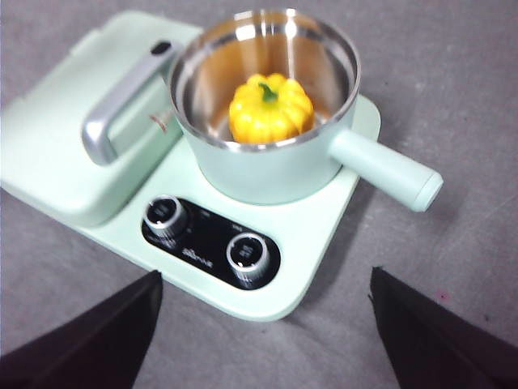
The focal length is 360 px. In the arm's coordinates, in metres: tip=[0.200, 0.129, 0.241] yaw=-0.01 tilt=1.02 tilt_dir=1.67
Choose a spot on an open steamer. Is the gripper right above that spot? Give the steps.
Open steamer: at (263, 155)
Spot straight below the gripper: below the picture
Gap right in the picture ≈ -0.015 m
Gap up in the picture ≈ 0.132 m
Picture right, in the arm's axes = (cos(yaw), sin(yaw)) = (cos(-0.01), sin(-0.01)) = (1.000, -0.010)
Picture up, in the arm's axes = (-sin(yaw), cos(yaw)) = (0.010, 1.000)
Move = gap right * picture right + gap up * picture up = -0.015 * (1.000, -0.010) + 0.132 * (0.010, 1.000) = (-0.014, 0.132) m
Target = tip + move = (0.200, 0.129) + (-0.014, 0.132) = (0.186, 0.261) m
Distance to move = sqrt((-0.014)^2 + 0.132^2) = 0.133 m
Lined up (within 0.02 m)? 0.133 >= 0.02, so no
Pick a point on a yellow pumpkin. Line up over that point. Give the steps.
Yellow pumpkin: at (271, 108)
Spot straight below the gripper: below the picture
Gap right in the picture ≈ -0.012 m
Gap up in the picture ≈ 0.206 m
Picture right, in the arm's axes = (cos(yaw), sin(yaw)) = (cos(-0.01), sin(-0.01)) = (1.000, -0.010)
Picture up, in the arm's axes = (-sin(yaw), cos(yaw)) = (0.010, 1.000)
Move = gap right * picture right + gap up * picture up = -0.012 * (1.000, -0.010) + 0.206 * (0.010, 1.000) = (-0.010, 0.206) m
Target = tip + move = (0.200, 0.129) + (-0.010, 0.206) = (0.190, 0.335) m
Distance to move = sqrt((-0.010)^2 + 0.206^2) = 0.206 m
Lined up before moving (within 0.02 m)? 0.206 >= 0.02, so no
